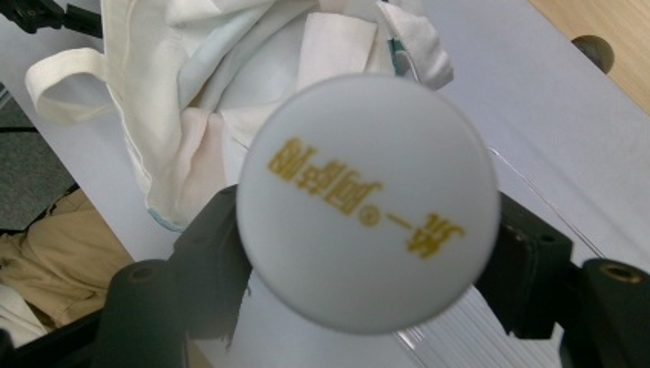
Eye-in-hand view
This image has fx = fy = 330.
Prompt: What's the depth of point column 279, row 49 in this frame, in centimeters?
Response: ~36.1 cm

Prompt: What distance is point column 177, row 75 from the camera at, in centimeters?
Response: ~31.1 cm

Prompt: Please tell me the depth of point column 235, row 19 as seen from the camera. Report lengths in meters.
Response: ~0.312 m

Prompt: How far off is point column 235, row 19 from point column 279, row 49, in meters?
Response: ~0.061 m

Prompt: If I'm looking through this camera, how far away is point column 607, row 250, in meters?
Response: ~0.318 m

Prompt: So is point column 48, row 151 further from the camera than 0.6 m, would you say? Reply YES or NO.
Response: YES

